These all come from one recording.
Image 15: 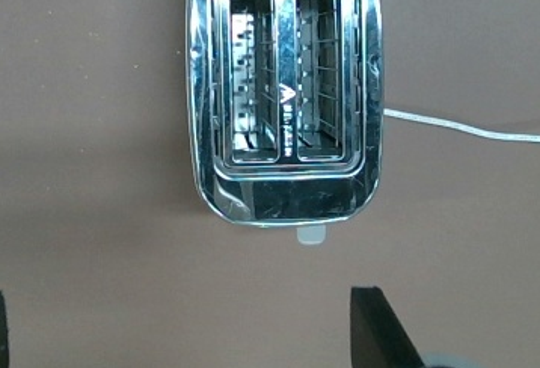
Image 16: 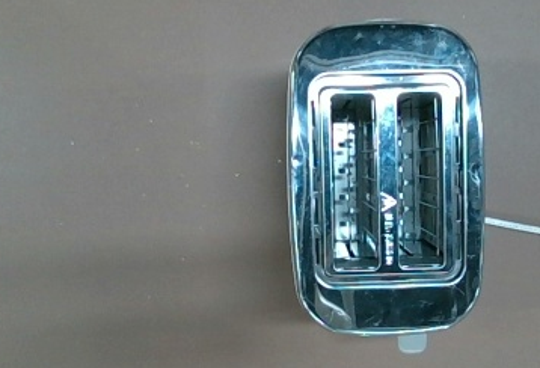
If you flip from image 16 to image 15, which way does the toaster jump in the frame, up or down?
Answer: up
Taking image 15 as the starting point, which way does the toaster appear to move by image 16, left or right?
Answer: right
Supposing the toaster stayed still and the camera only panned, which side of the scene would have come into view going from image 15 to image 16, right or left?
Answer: left
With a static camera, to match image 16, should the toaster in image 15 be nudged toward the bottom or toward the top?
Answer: toward the bottom
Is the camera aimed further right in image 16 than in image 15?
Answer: no
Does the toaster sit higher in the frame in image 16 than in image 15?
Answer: no
